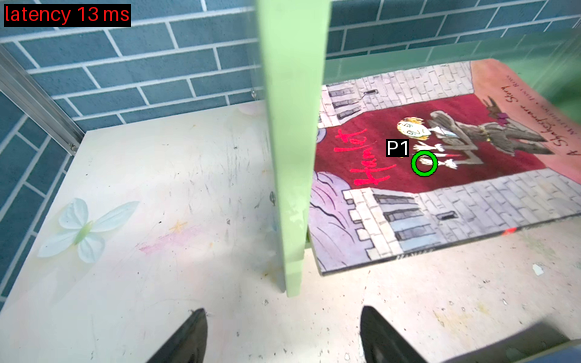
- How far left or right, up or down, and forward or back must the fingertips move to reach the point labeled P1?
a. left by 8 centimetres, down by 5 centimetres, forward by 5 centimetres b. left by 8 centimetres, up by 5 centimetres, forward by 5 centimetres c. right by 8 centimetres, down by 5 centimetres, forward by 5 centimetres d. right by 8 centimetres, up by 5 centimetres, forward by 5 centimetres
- d.
